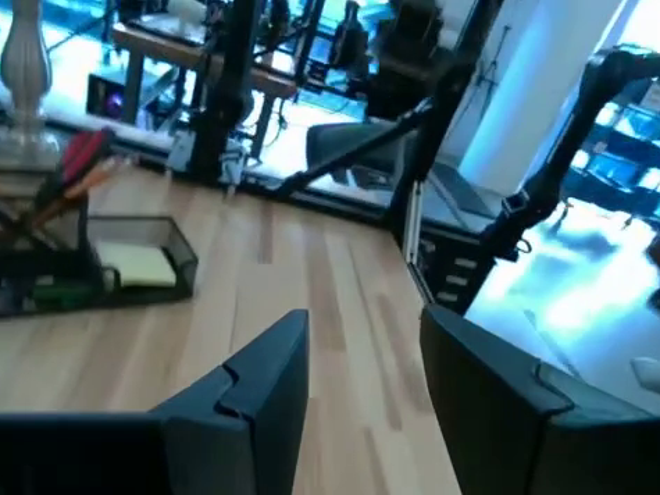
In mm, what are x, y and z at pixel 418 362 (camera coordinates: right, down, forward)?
(108, 139, 544)

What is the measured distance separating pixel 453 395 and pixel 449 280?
886mm

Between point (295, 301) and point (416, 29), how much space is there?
1.267 feet

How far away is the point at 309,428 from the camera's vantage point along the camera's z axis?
0.405m

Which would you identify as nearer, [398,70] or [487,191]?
[398,70]

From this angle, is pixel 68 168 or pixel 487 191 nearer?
pixel 68 168

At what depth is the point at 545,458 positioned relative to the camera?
56mm

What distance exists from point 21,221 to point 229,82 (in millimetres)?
401

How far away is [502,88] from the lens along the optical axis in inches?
157.47

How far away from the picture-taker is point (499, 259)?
931mm

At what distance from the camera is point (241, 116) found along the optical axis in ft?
2.409

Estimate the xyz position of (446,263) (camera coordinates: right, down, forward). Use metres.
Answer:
(0.239, 0.033, 0.924)

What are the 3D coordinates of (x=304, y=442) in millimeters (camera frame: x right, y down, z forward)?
(-22, 171, 391)

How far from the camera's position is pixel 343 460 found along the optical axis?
0.387 metres

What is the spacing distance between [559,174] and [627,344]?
2.404 meters

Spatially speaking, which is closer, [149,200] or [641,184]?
[149,200]

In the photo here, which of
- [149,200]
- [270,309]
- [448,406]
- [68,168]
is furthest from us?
[149,200]

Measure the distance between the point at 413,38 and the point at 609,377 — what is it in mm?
2354

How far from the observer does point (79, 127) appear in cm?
78.1

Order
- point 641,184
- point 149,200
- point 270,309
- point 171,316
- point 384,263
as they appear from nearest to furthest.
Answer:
point 171,316 → point 270,309 → point 149,200 → point 384,263 → point 641,184

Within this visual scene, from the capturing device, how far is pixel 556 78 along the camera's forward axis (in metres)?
3.716

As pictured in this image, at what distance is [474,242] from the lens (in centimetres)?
91.3

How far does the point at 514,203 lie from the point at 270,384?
36.00 inches
